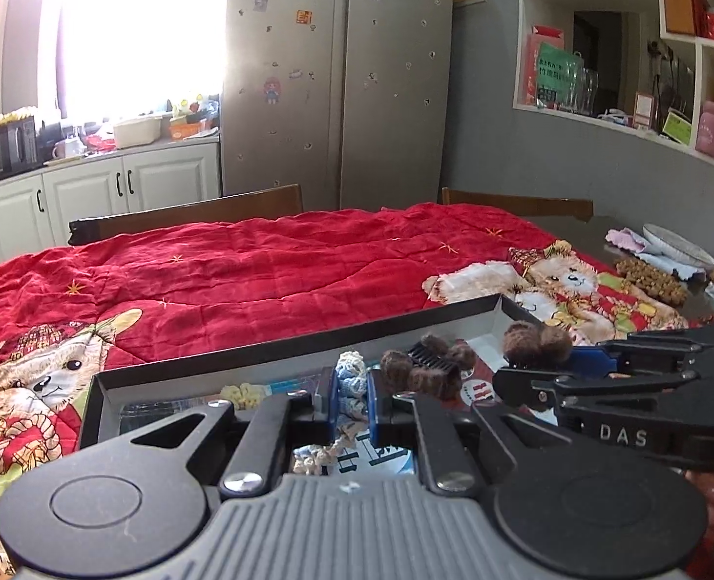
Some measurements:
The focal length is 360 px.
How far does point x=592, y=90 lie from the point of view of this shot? Point x=592, y=90 sits about 0.915 meters away.
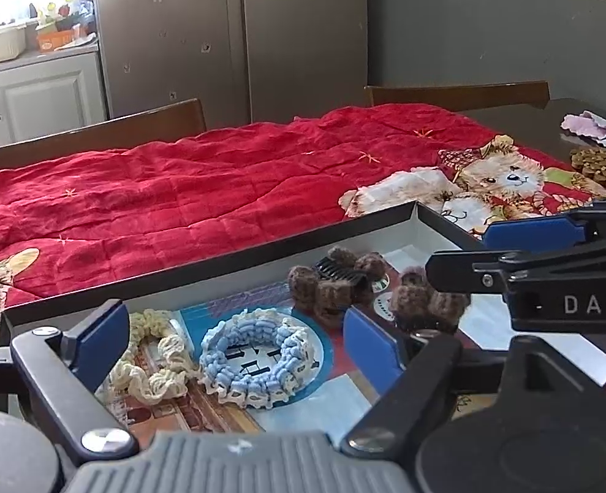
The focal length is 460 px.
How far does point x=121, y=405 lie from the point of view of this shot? Point x=121, y=405 sits about 0.227 meters away.
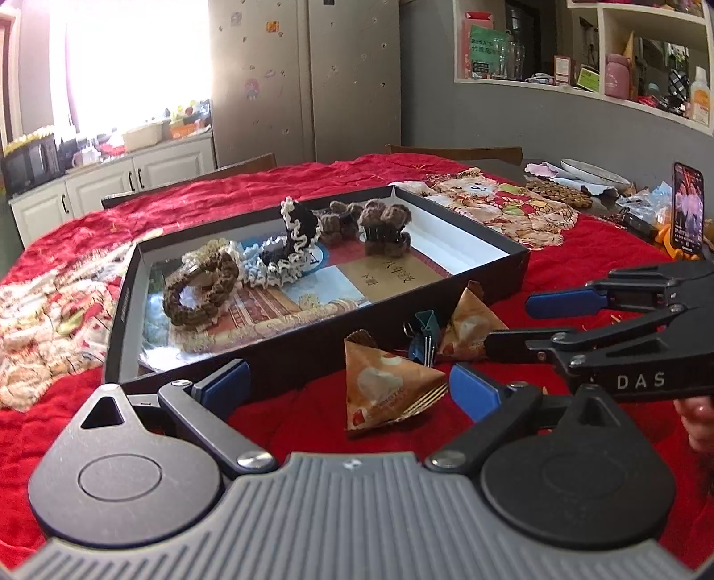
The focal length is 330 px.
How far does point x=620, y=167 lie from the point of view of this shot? Point x=620, y=167 sits about 0.672 meters away.
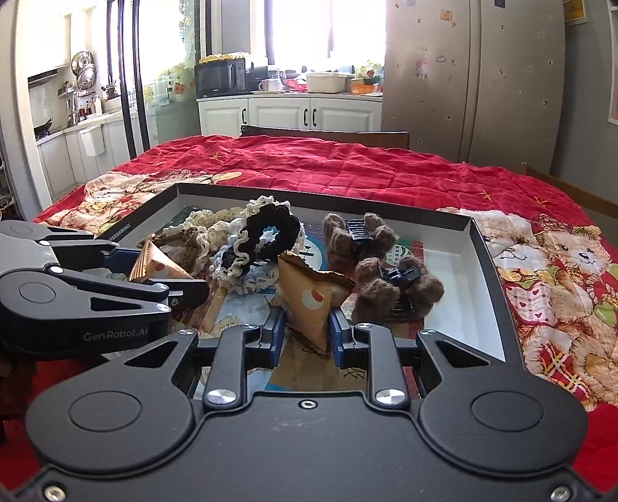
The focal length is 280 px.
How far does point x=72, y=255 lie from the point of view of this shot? Point x=72, y=255 sits about 0.140 meters away.
